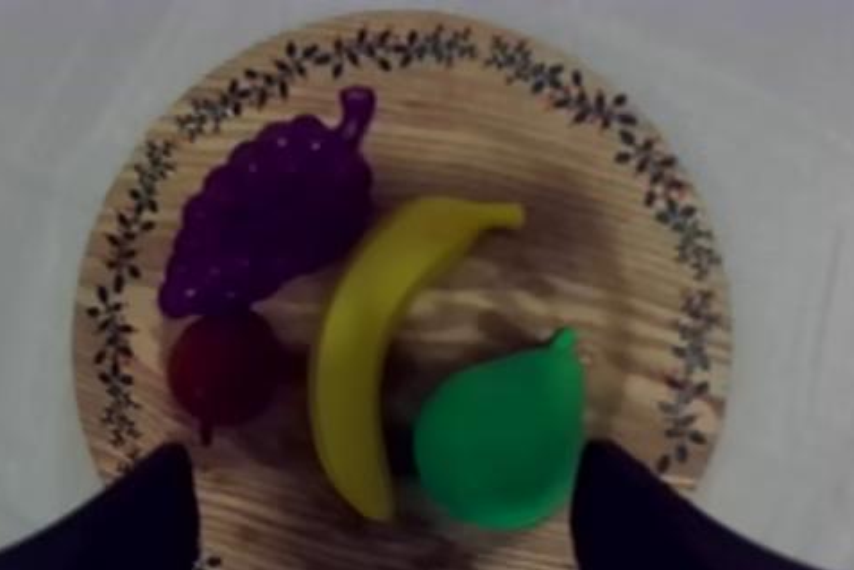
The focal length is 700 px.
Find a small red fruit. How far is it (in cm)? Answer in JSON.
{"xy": [222, 368], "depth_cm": 27.9}
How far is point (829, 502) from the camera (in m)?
0.29
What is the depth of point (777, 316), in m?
0.30
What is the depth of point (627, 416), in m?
0.29
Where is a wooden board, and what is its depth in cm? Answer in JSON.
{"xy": [634, 196], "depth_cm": 29.5}
